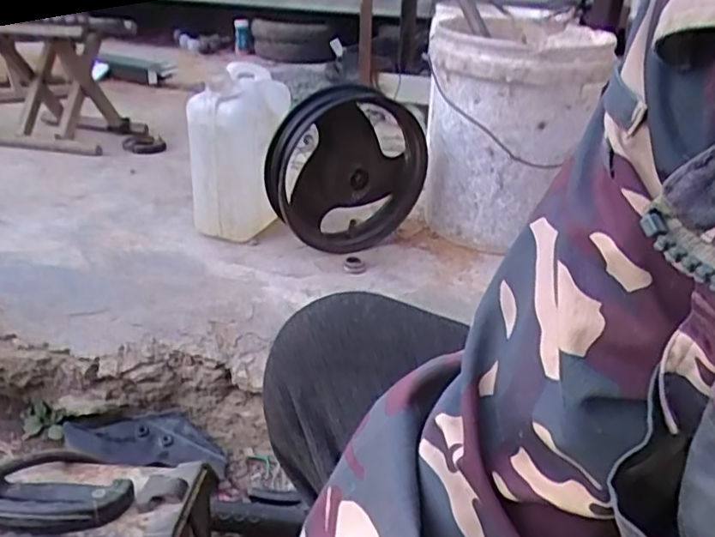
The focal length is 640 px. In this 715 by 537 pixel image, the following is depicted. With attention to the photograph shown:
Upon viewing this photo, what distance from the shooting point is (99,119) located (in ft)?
4.754

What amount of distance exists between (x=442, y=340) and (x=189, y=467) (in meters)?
0.349

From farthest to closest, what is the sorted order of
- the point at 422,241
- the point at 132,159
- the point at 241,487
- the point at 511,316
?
the point at 132,159 → the point at 422,241 → the point at 241,487 → the point at 511,316

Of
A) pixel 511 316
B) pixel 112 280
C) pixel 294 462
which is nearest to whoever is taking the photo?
pixel 511 316

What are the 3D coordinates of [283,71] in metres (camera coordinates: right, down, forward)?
(-0.246, -0.654, 2.142)

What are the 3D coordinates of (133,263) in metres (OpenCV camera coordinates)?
(-0.358, -0.008, 1.029)

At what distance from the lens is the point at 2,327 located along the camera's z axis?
94.7 cm

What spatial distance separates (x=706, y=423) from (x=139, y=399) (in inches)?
33.37

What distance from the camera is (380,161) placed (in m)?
1.051

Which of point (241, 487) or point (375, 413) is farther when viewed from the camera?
point (241, 487)

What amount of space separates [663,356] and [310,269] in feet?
2.651

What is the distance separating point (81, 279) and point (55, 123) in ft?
1.997

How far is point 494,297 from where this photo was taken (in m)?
0.326

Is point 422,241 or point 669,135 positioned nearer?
point 669,135

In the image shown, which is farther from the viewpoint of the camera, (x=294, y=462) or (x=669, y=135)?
(x=294, y=462)

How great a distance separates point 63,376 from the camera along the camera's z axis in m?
0.925

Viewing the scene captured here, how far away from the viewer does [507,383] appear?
0.304 meters

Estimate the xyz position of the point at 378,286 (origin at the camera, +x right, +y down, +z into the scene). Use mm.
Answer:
(33, 29, 1022)

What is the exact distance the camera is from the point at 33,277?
100.1 cm

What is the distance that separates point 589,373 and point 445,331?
17.4 cm

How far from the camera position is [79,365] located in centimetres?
91.7

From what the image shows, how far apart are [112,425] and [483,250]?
2.139 feet

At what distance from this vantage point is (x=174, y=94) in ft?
5.840
